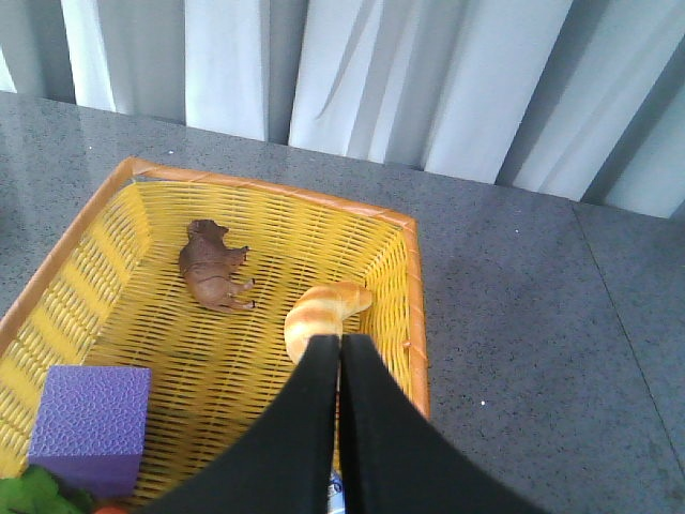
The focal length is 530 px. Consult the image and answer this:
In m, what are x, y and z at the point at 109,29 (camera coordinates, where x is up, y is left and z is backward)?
(0.241, 0.257, -0.596)

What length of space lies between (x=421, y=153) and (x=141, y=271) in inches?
15.44

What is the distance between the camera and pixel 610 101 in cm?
61.3

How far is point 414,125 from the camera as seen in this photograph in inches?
26.53

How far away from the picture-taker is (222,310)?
18.13 inches

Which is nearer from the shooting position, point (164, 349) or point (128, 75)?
point (164, 349)

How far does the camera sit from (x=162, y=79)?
0.649 m

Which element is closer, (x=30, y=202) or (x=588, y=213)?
(x=30, y=202)

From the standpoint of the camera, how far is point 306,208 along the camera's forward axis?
0.515 metres

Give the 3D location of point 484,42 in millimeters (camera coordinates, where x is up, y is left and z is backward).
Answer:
(218, -157, -572)

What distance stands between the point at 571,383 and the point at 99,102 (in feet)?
2.048

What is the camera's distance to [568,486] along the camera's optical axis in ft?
1.391

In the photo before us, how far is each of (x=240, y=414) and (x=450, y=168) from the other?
1.428ft

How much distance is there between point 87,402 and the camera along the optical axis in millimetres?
323

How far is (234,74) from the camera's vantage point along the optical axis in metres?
0.620

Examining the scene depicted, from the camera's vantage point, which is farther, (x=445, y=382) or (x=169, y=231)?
(x=169, y=231)

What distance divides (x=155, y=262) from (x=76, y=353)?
0.115m

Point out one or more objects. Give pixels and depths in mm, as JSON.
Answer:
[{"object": "yellow basket", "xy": [412, 295], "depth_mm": 450}, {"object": "croissant toy", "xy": [322, 311], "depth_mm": 441}]
